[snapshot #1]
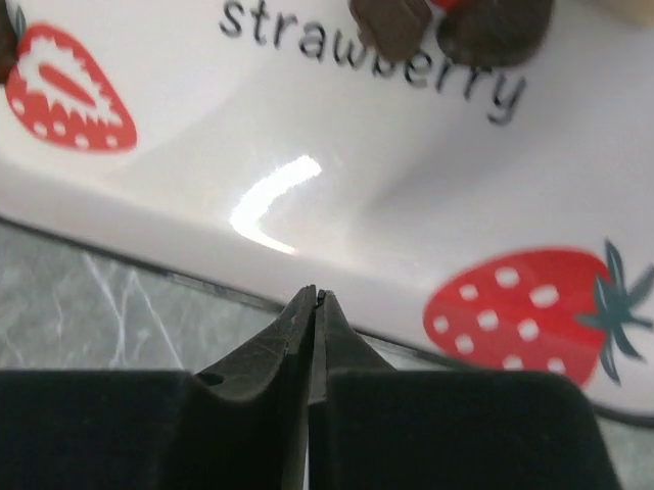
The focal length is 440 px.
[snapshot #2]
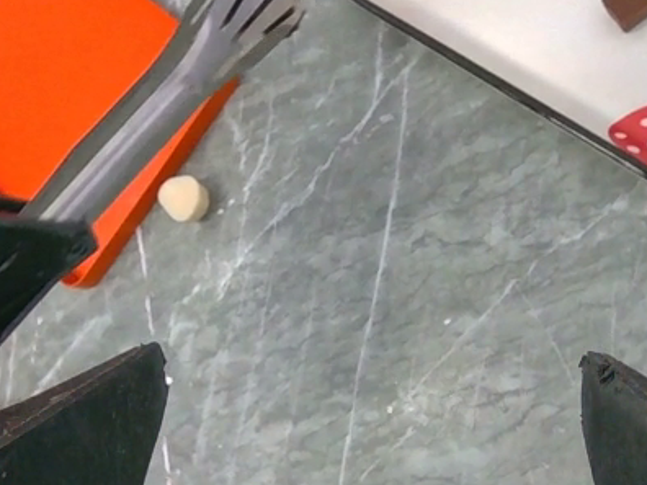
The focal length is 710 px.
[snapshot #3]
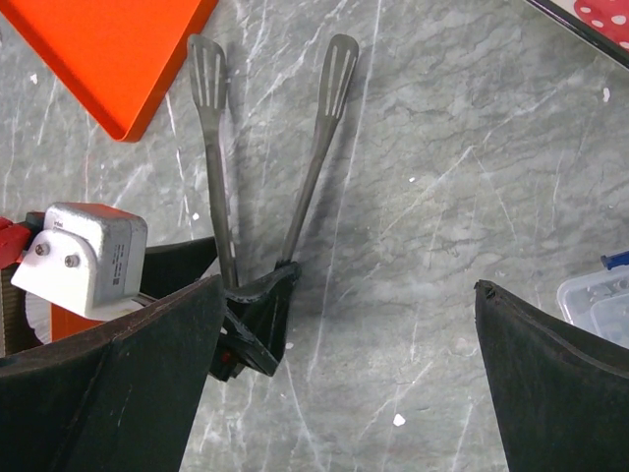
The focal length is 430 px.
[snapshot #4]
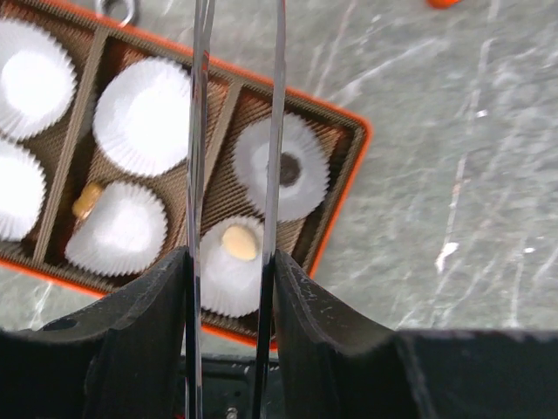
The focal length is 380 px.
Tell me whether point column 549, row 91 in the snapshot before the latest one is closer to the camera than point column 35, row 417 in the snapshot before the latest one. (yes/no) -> no
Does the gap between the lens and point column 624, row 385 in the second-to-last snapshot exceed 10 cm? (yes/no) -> no
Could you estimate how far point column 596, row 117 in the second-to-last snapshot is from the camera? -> 23.8 cm
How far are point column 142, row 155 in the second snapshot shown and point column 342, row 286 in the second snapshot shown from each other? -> 15.9 cm
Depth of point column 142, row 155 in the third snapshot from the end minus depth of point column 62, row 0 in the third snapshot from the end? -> -25.8 cm
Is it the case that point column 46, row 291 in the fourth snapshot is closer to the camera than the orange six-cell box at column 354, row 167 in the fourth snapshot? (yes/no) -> no
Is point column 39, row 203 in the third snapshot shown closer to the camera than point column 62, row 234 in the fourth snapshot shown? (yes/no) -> no
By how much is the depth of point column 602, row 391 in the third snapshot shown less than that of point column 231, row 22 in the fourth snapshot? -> 24.9 cm
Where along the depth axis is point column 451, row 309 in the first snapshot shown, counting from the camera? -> 18.1 cm
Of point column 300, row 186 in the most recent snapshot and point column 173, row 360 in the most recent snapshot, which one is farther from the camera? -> point column 300, row 186 in the most recent snapshot
